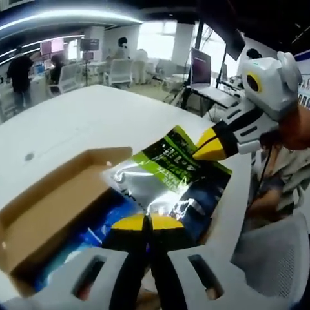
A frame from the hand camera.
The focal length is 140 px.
<question>I'd like the distance from the camera to the blue packet at (106, 223).</question>
<answer>~182 mm</answer>
<question>What's the range from the camera to the spot at (160, 142)?</question>
<answer>~196 mm</answer>
<question>Distance from camera: which is greater, the spot at (66, 150) or the open cardboard shoe box at (43, 210)?</question>
<answer>the spot at (66, 150)</answer>
